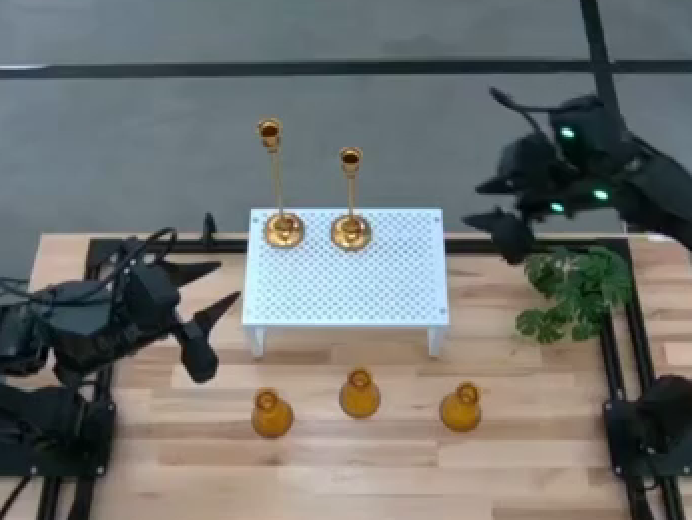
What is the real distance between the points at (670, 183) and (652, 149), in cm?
5.8
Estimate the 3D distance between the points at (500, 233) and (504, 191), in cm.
13.3
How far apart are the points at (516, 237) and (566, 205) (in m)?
0.073
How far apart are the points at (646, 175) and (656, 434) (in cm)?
40.8
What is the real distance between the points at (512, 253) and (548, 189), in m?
0.089
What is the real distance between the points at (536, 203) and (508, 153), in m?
0.074
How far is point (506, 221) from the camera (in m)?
0.801
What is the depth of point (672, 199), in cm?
68.7
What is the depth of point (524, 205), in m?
0.826
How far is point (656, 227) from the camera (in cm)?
71.3
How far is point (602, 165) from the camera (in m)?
0.724
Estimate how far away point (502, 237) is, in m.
0.795
